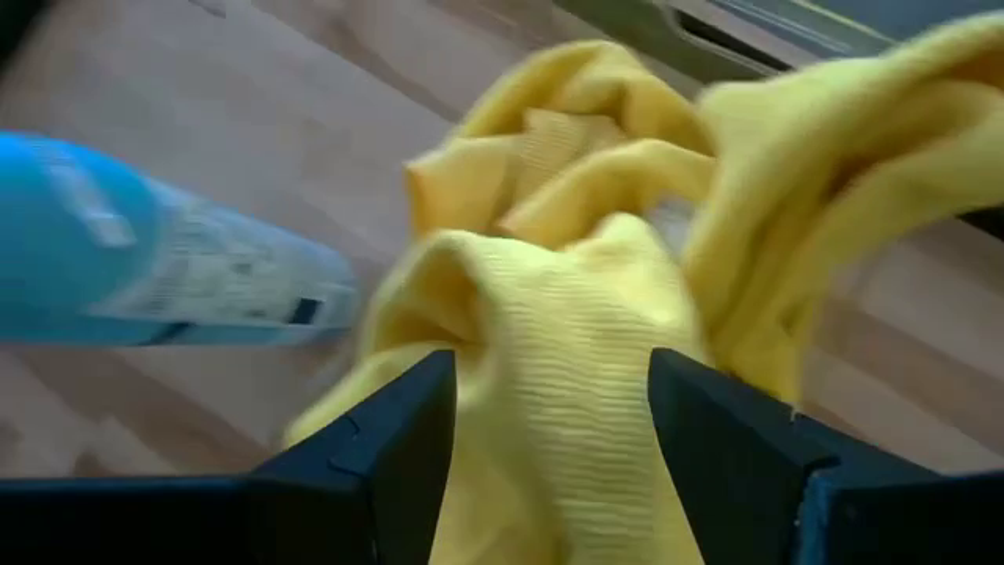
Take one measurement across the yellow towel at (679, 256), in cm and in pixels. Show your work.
True size ≈ 15.9 cm
Edge pixels: (487, 94), (797, 356)
Apparent size = √((797 − 487)² + (356 − 94)²) = 406 px
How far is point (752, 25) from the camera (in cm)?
28.5
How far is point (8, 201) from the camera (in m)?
0.12
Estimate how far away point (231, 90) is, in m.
0.33
